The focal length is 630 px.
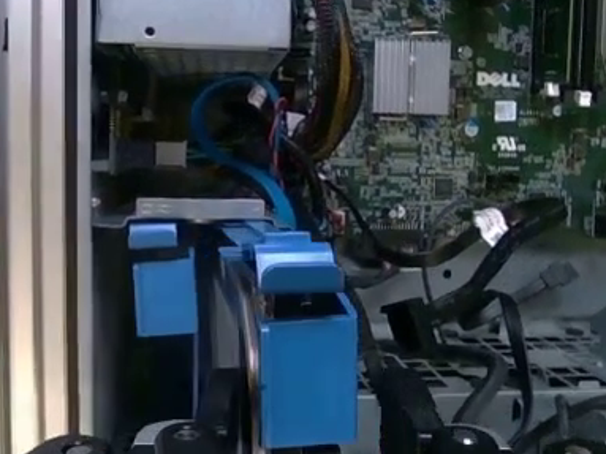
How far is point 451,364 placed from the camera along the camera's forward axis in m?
0.338

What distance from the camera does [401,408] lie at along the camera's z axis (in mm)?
131

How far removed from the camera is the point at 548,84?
13.66 inches

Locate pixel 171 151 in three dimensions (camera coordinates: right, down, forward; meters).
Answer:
(-0.056, -0.032, 0.260)

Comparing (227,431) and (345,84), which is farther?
(345,84)

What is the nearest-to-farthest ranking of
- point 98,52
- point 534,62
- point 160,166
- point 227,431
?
1. point 227,431
2. point 98,52
3. point 160,166
4. point 534,62

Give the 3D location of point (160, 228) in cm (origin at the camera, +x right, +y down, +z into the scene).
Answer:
(-4.8, 0.0, 20.9)

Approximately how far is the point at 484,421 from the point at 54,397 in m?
0.244

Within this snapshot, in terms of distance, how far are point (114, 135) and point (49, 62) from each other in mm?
159

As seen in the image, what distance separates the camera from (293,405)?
0.460 feet

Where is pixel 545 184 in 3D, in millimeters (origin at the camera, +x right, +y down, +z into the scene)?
(142, -26, 377)

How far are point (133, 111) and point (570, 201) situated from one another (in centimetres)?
27.0

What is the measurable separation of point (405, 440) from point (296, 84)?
22.9 cm

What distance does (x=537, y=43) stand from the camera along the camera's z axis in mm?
358

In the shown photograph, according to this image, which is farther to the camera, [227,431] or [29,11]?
[29,11]

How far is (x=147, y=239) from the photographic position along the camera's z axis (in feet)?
0.679

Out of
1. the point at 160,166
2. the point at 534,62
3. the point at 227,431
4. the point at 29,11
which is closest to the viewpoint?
the point at 227,431

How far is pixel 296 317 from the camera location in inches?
5.69

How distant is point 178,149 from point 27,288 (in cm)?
16.3

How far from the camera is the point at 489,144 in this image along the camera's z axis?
0.367 meters

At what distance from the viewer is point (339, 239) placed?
1.186 feet

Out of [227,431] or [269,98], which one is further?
[269,98]

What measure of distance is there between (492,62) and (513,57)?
1.3 centimetres
